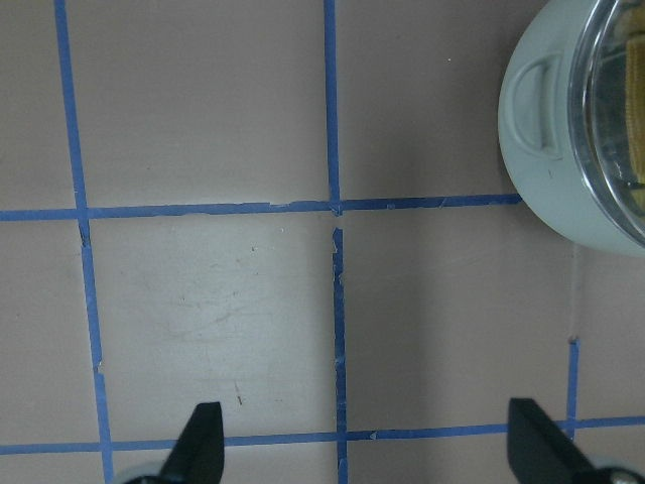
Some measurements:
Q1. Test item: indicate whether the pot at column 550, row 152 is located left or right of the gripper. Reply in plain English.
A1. To bring the tool in line with the pot at column 550, row 152, nudge it right.

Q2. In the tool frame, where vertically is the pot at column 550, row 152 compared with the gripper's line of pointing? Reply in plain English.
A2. In the wrist view, the vertical jog that puts the tool tip in line with the pot at column 550, row 152 is 10.2 centimeters up.

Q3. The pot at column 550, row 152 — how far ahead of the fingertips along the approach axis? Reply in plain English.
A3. Ignoring sideways offset, the pot at column 550, row 152 is ahead of the fingertips along the approach axis by 18.0 centimeters.

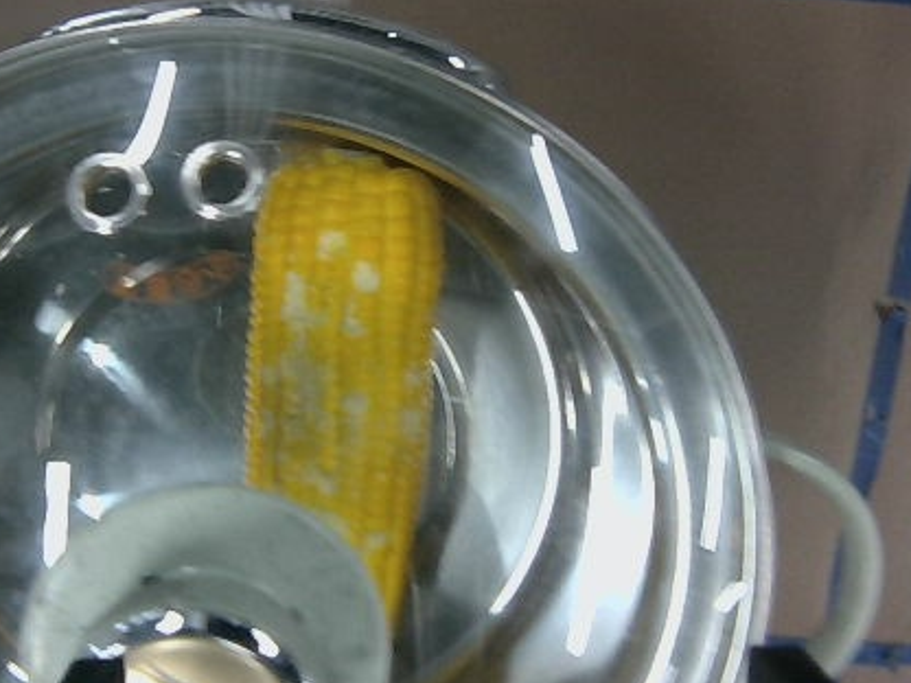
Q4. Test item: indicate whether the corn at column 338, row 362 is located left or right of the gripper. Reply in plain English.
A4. To bring the tool in line with the corn at column 338, row 362, nudge it left.

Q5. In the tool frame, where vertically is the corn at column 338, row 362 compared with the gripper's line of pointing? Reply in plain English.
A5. In the wrist view, the vertical jog that puts the tool tip in line with the corn at column 338, row 362 is 3.3 centimeters up.

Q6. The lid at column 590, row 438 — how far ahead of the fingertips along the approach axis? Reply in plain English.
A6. Ignoring sideways offset, the lid at column 590, row 438 is ahead of the fingertips along the approach axis by 12.7 centimeters.

